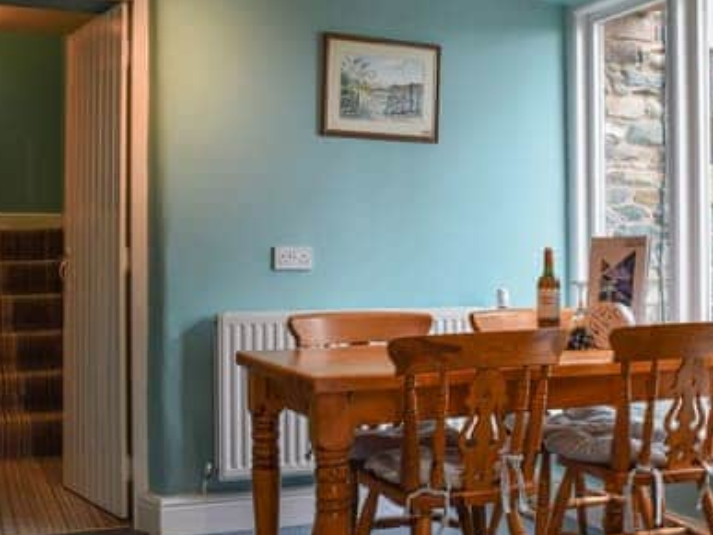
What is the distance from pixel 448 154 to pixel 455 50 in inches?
17.9

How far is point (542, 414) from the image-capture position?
2.78 meters

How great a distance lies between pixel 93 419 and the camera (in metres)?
4.51

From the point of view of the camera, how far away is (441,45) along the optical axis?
454cm

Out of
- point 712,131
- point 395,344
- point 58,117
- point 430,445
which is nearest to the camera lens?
point 395,344

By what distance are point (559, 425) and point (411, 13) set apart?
197 centimetres

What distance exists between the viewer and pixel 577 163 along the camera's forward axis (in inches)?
188

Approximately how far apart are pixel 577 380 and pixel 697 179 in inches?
57.0

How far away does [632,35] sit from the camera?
454 centimetres

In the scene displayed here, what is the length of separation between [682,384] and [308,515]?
1.90m

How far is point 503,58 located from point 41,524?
2.77 metres

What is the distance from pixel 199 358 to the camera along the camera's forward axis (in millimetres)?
4188

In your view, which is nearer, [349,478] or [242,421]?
[349,478]

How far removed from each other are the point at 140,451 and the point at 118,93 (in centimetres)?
142

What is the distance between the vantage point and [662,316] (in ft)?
14.2

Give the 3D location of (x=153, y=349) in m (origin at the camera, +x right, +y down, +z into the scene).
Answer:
(-0.79, 0.32, 4.18)

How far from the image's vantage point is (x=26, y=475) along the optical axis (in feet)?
17.7

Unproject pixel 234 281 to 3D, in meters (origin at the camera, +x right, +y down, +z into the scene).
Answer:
(-0.48, 0.05, 4.23)

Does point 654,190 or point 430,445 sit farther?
point 654,190

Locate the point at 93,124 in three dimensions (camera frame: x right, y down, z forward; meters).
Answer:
(-1.12, -0.61, 4.49)

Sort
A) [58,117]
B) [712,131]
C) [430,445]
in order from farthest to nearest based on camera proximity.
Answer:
[58,117]
[712,131]
[430,445]

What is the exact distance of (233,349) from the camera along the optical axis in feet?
13.6

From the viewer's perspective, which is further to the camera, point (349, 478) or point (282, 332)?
point (282, 332)
